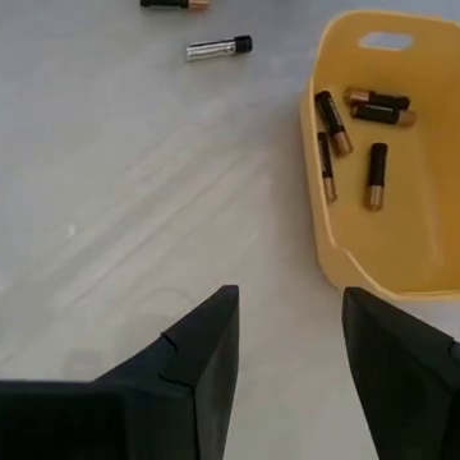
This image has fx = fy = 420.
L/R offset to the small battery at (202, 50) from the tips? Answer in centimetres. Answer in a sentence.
It's 3.5 cm to the left.
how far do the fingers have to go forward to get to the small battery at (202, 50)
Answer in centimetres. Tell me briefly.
Around 18.0 cm to go.
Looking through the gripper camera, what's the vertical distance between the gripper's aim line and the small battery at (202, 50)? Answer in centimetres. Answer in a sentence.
Shift 7.5 cm up to line up.
